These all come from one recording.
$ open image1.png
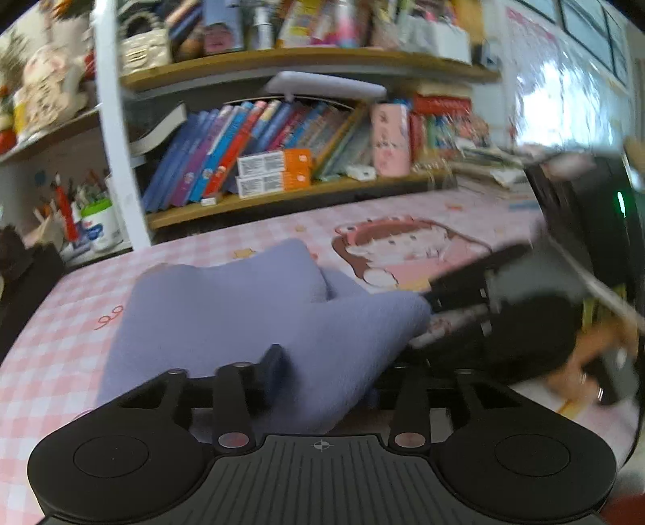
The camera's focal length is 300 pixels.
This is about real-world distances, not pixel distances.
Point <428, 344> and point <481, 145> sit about 0.770 m from each other.
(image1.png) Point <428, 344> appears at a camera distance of 0.142 m.
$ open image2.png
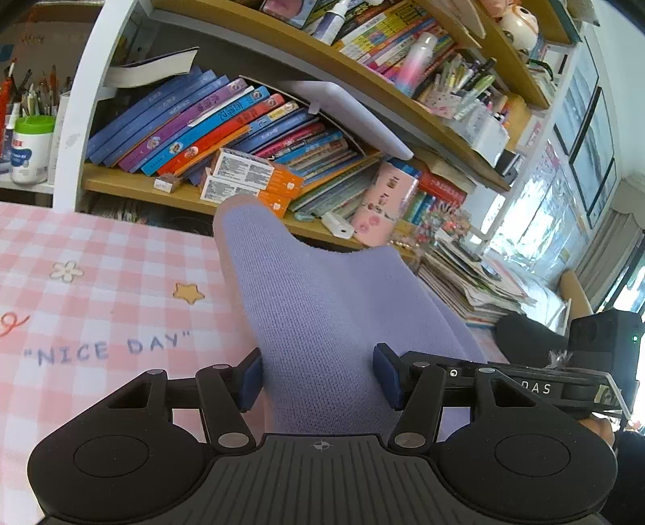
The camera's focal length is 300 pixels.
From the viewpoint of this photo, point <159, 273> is 0.304 m away.
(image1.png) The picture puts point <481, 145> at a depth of 0.682 m.
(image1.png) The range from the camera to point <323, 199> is 0.635 m.
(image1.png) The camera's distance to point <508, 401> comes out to 0.070 m.
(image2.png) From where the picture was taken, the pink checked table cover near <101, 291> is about 0.235 m away.
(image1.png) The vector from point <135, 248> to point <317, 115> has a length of 0.464 m.
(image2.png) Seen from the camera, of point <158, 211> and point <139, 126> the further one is point <158, 211>.
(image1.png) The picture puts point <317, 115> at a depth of 0.585 m.
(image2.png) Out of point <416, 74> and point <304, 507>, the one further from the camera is point <416, 74>.
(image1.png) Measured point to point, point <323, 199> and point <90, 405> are 0.568 m apart.
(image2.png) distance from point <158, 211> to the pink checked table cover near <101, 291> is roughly 0.244 m
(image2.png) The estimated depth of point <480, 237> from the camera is 0.780 m.
